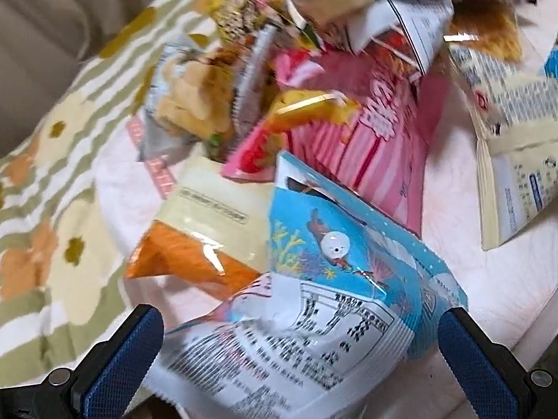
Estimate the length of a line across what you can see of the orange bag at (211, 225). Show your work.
Physical span ≈ 6.5 cm
Opposite edges: (192, 285), (227, 179)
Span in the image = √((227 − 192)² + (285 − 179)²) = 112 px
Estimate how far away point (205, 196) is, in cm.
18.1
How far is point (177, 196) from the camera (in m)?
0.183
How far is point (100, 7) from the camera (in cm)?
90.9
